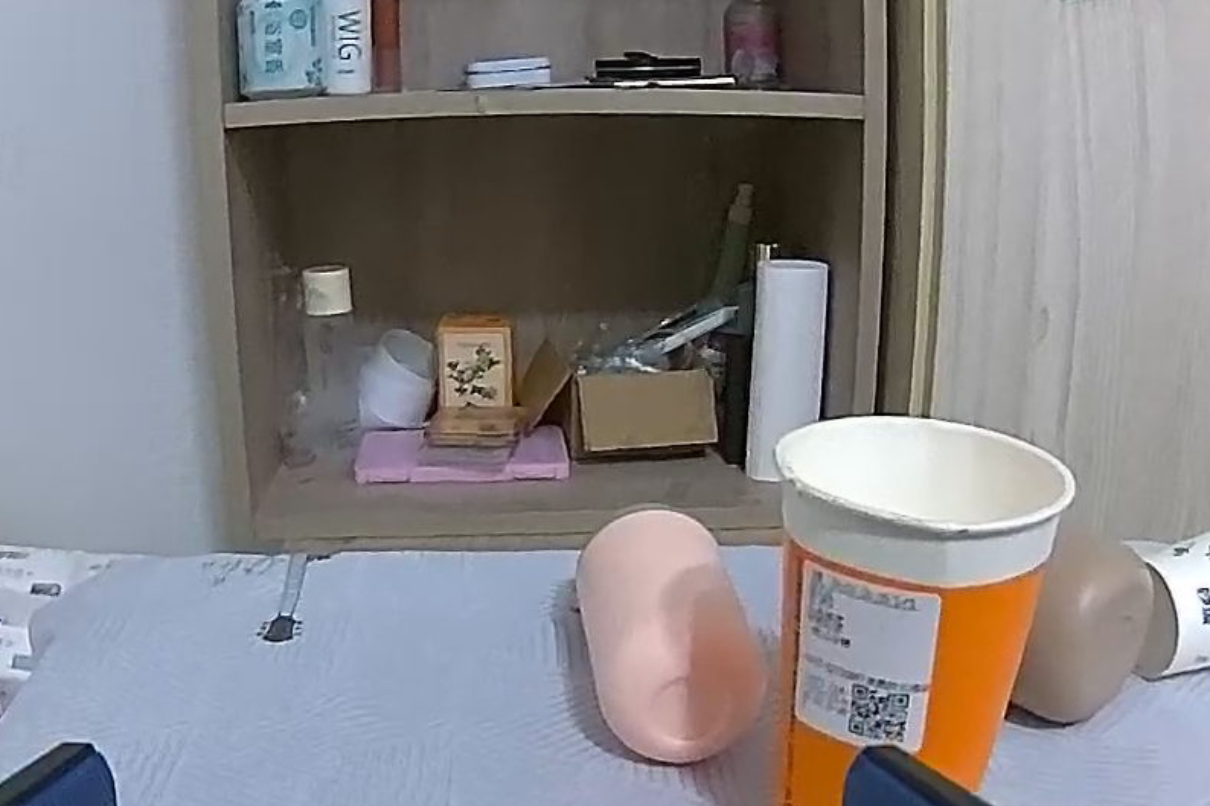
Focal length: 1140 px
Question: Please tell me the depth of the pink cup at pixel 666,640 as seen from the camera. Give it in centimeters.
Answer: 37.3 centimeters.

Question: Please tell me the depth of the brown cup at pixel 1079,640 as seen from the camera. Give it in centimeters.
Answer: 37.1 centimeters.

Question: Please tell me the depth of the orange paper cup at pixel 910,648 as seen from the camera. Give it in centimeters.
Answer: 26.2 centimeters.

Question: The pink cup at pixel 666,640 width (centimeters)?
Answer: 5.9 centimeters.

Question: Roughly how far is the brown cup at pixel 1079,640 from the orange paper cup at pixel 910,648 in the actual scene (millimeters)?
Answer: 160 millimeters.

